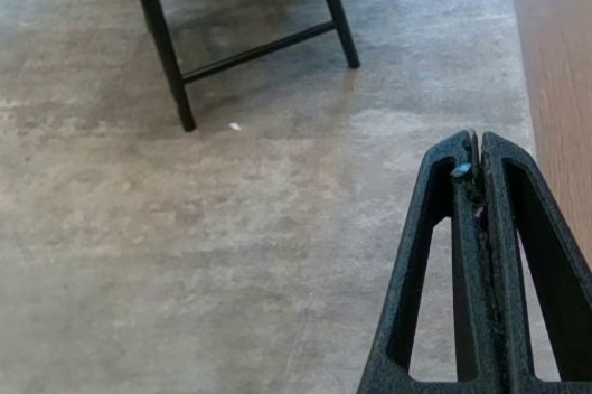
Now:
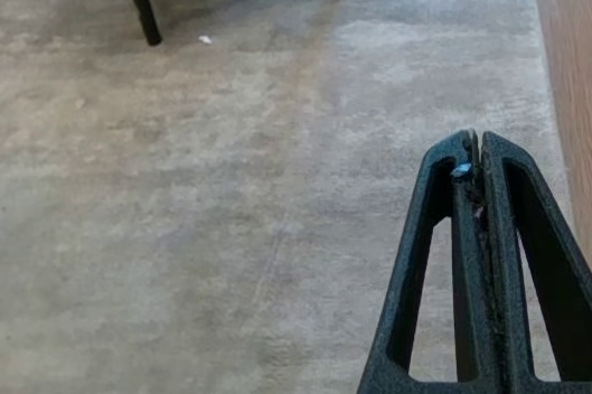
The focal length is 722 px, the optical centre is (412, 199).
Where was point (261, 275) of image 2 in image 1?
[291, 349]
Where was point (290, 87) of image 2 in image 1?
[311, 174]
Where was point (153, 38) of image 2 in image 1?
[189, 124]
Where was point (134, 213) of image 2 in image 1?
[180, 291]
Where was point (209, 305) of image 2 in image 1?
[248, 376]
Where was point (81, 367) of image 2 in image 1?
out of view
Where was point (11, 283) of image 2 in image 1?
[77, 355]
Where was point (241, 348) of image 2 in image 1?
out of view
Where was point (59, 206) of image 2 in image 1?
[114, 284]
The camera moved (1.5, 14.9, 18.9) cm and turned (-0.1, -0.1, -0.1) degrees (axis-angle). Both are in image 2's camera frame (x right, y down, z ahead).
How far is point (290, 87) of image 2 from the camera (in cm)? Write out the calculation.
Same point in image 1: (311, 174)
Lens distortion: small
With the camera's turn undone = (311, 174) rotated by (0.1, 0.1, 0.1) degrees = (312, 173)
Shift in y = 173 - 87 = 86 px
Pixels from centre = 173 - 199 = -26 px
Depth = (focal length × move down - pixels from centre × move ahead) / shift = (722 × 14.9 - (-26) × 18.9) / 86 = (10757.8 - (-491.4)) / 86 = 11249.2 / 86 = 130.8 cm
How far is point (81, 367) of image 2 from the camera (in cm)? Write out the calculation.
Same point in image 1: out of view, so can't triangulate
Estimated depth ≈ 101.4 cm
